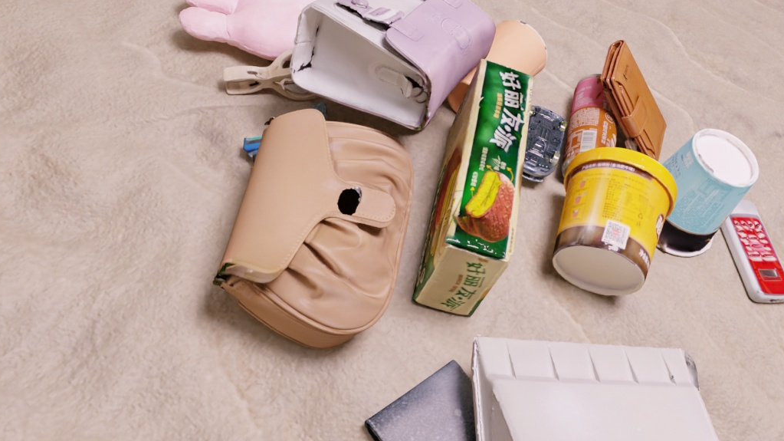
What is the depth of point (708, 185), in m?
0.729
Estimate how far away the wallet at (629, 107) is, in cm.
84.8
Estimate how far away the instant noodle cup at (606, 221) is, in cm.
72.1
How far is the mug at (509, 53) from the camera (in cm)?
83.3
